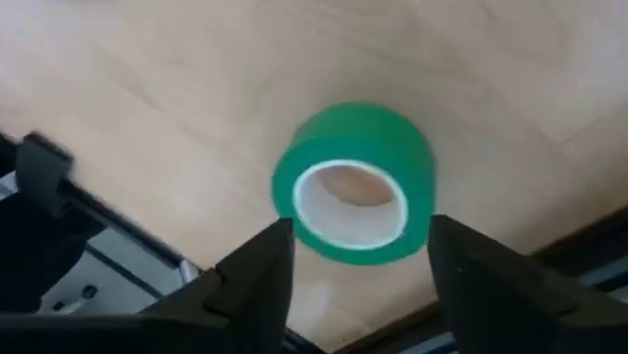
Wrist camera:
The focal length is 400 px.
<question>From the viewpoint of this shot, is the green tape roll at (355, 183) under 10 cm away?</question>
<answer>No</answer>
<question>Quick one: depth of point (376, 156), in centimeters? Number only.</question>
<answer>13.4</answer>
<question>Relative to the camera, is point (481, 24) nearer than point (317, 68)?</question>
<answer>Yes</answer>
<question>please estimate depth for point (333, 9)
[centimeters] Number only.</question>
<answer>13.1</answer>
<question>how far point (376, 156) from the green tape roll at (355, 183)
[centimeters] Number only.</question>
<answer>4.1</answer>
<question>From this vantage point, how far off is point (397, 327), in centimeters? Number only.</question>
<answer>22.2</answer>
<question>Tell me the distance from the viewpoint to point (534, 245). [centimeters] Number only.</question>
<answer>16.6</answer>
